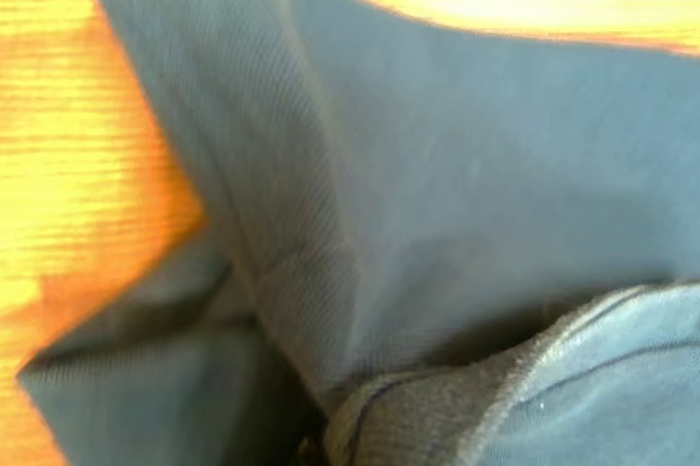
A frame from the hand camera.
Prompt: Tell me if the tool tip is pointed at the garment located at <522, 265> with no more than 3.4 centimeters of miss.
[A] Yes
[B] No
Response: [B] No

